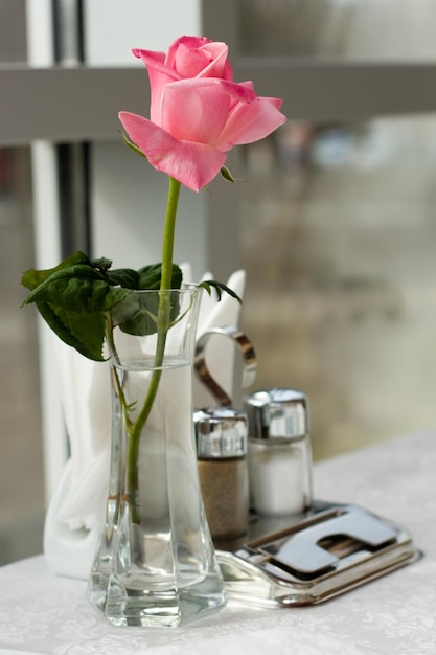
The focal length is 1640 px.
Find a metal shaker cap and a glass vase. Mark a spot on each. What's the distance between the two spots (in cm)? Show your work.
Metal shaker cap: pixel (277, 414), depth ≈ 106.0 cm
Glass vase: pixel (154, 471), depth ≈ 94.4 cm
Offset in the image plane ≈ 8.0 cm
Depth offset = 106.0 - 94.4 = 11.6 cm
Straight-line distance = √(offset in the image plane² + depth offset²) = √(8.0² + 11.6²) = 14.1 cm
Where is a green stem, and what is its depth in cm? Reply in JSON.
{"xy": [158, 353], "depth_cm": 93.1}
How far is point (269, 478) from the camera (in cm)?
107.5
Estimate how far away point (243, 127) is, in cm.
90.1
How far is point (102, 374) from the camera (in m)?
1.009
